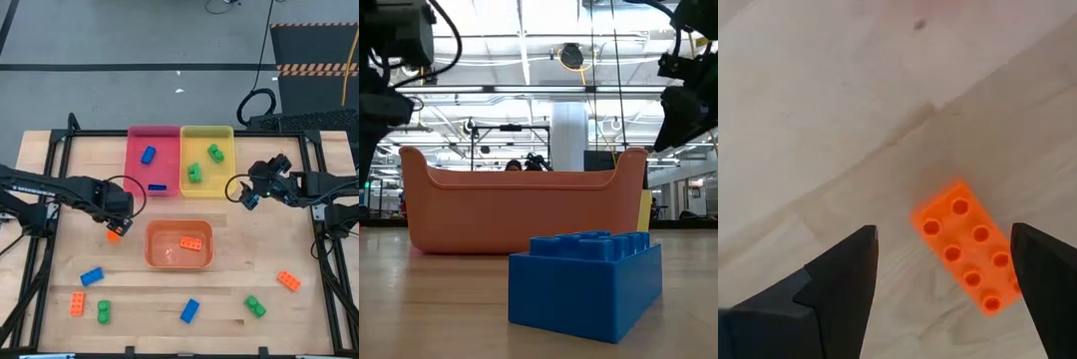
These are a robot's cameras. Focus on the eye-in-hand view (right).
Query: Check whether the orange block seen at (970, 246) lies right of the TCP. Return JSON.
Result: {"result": true}
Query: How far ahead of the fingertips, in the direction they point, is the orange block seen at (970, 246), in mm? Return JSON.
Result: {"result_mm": 35}
